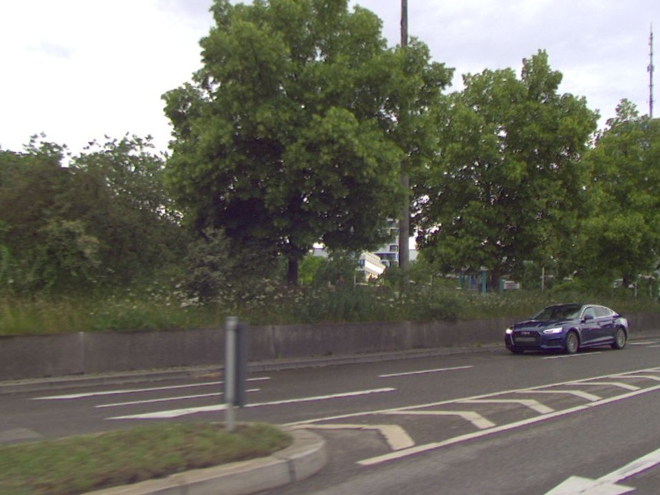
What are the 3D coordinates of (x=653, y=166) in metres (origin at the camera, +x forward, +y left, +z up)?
(32.16, -14.32, 3.45)

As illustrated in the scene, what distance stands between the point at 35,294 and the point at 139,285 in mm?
2866

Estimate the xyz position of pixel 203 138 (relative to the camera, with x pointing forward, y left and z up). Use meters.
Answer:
(17.06, 3.18, 2.64)

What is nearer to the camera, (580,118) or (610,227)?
(580,118)

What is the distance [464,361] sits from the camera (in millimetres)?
16763

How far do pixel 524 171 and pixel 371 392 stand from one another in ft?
53.0

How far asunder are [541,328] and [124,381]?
11.5 m

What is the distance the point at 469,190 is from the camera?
25.7m

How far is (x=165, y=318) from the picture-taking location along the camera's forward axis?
597 inches

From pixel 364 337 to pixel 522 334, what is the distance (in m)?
4.33

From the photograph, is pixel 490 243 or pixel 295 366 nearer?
pixel 295 366

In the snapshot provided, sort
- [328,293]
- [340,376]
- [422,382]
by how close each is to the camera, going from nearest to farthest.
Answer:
[422,382] < [340,376] < [328,293]

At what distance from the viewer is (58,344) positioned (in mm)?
13161

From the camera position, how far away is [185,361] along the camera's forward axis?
49.5 ft

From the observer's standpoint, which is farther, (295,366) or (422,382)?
(295,366)

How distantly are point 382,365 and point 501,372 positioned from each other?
10.0 ft

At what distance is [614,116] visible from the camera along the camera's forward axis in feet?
111

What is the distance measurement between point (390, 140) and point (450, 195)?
991cm

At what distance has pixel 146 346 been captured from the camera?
14.5 meters

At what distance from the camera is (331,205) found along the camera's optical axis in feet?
58.7

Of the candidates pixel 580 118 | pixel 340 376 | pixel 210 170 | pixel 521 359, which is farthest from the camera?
pixel 580 118

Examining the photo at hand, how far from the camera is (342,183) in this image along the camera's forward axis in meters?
18.5

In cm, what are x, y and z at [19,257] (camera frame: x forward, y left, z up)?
(1647, 779, -23)
